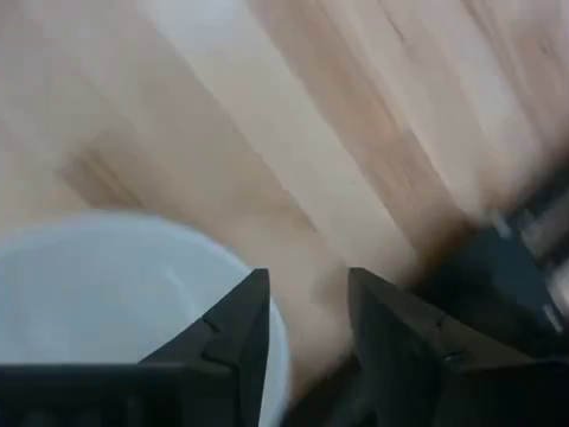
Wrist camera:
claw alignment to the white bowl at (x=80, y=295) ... left 11.7 centimetres; down 6.1 centimetres
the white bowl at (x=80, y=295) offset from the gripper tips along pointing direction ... 8.7 centimetres
